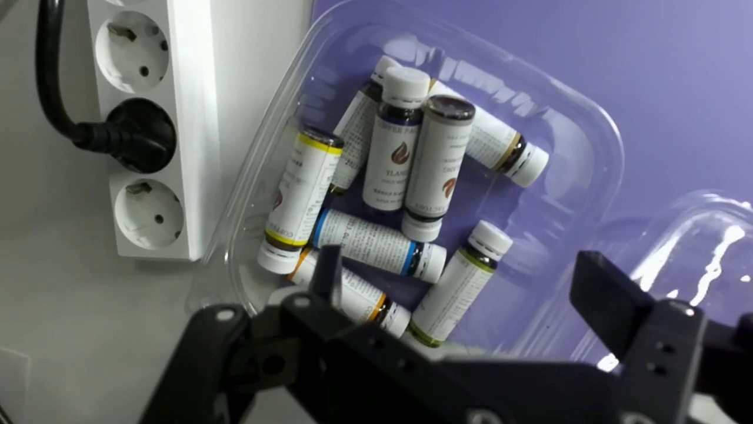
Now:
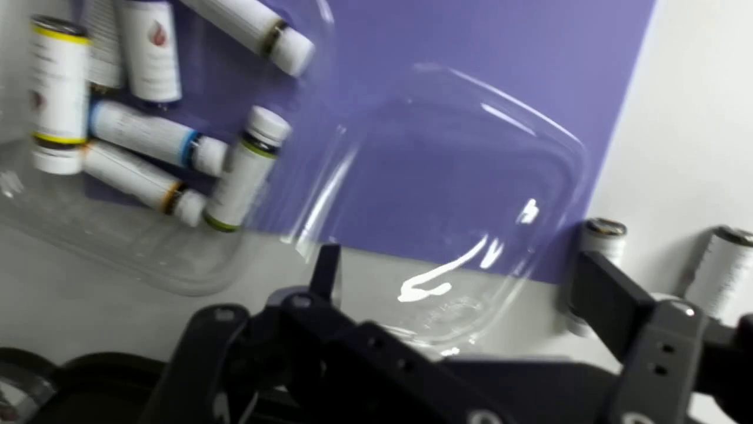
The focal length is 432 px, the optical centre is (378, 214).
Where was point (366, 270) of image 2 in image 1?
hidden
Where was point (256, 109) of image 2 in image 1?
[483, 223]
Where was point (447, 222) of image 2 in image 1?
hidden
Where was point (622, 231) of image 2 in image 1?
out of view
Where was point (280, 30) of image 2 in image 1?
[521, 149]
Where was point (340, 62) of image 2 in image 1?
[565, 173]
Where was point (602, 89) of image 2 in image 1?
out of view
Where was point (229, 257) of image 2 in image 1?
hidden
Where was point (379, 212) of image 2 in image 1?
hidden
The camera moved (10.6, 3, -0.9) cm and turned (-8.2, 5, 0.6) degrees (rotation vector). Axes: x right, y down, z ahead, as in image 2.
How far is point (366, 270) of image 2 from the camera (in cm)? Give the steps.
Match in image 1: hidden, so can't triangulate
Depth by eye ≈ 30.4 cm
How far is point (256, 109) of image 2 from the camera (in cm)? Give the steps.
Match in image 1: (483, 223)
Lens distortion: small
With the camera's turn undone = (483, 223) rotated by (8.2, -5, -0.6) degrees = (444, 160)
Disparity in x = 444 - 256 = 188 px
Pixels from centre = 444 - 378 = 66 px
Depth = (focal length * move right - pixels from centre * move ahead) / disparity = (432 * 10.6 - 66 * (-0.9)) / 188 = (4579.2 - (-59.4)) / 188 = 4638.6 / 188 = 24.7 cm
